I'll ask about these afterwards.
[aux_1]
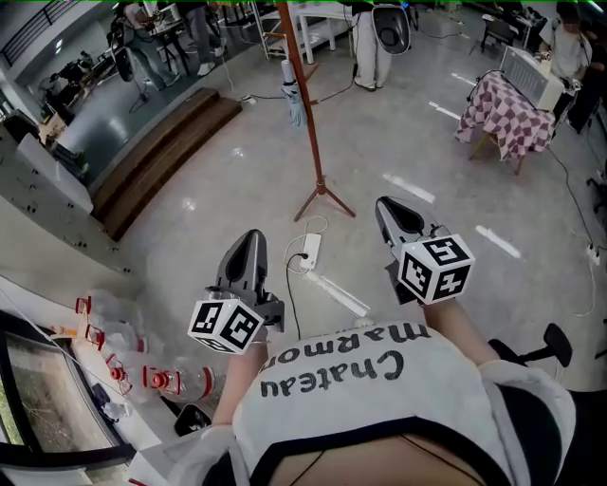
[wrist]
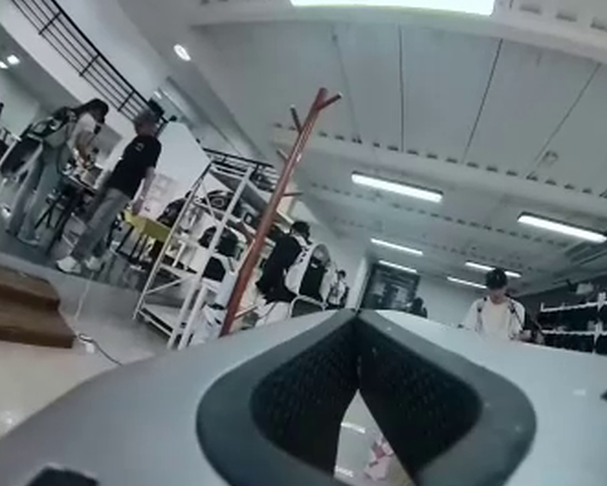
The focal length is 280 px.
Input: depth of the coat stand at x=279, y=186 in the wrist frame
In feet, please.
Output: 2.8 feet.
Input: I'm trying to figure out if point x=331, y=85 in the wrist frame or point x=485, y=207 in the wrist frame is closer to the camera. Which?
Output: Point x=331, y=85 in the wrist frame.
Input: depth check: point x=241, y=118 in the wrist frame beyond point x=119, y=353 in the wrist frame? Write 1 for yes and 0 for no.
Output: 1
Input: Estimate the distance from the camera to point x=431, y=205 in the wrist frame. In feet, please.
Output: 13.8 feet.
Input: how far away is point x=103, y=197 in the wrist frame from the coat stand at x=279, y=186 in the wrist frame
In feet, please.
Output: 9.3 feet.
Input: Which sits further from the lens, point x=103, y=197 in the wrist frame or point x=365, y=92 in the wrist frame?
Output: Point x=103, y=197 in the wrist frame.
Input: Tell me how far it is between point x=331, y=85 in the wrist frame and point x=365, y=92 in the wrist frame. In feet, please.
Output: 1.2 feet.
